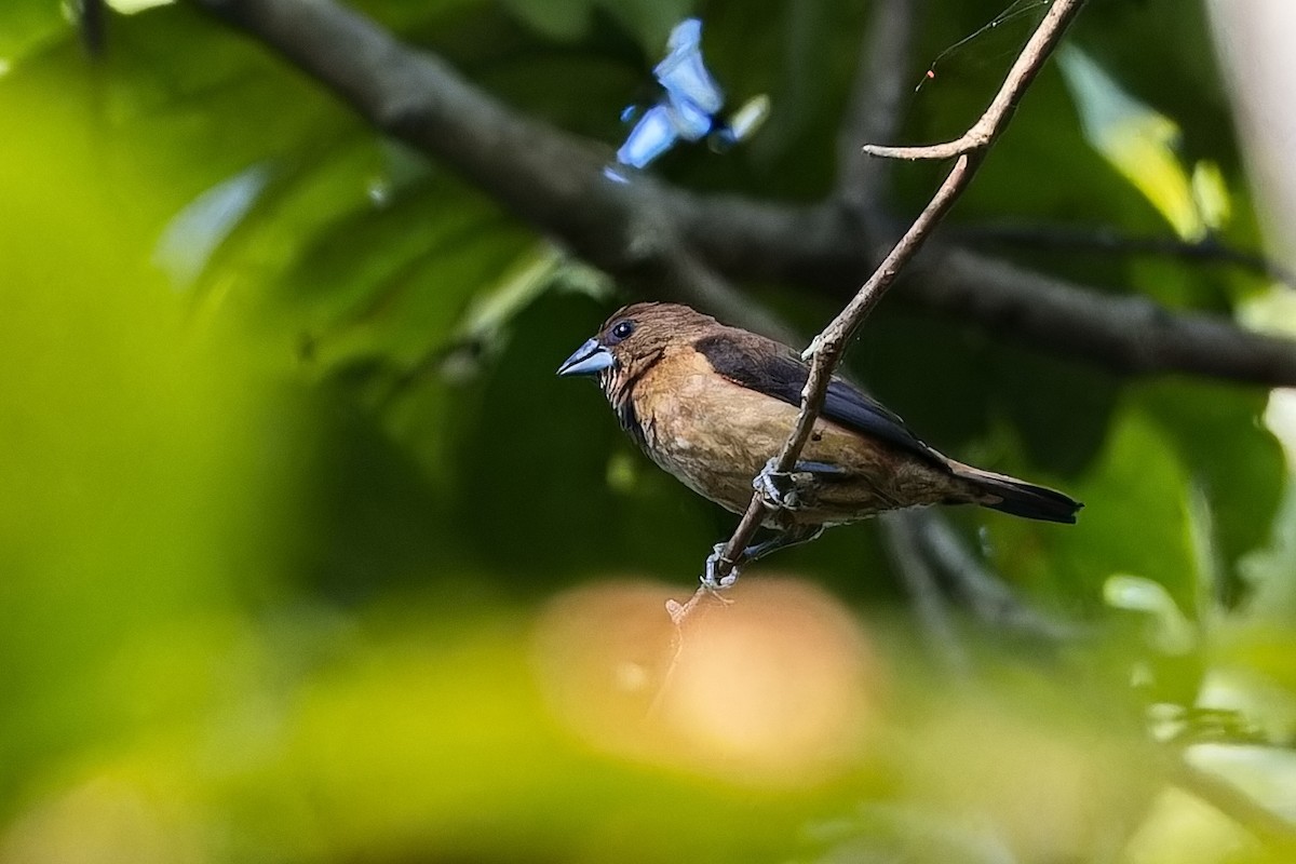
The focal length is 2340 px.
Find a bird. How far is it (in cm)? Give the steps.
Pixel: (752, 419)
Endpoints: (572, 352), (1075, 520)
Apparent size = sqrt((1075 - 572)^2 + (520 - 352)^2) = 530 px
True size ≈ 10.2 cm
Distance = focal length * true size / apparent size = 2340 * 10.2 / 530 = 45.0 cm
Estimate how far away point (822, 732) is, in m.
0.327
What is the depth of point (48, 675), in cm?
32.1
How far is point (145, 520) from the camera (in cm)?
32.6
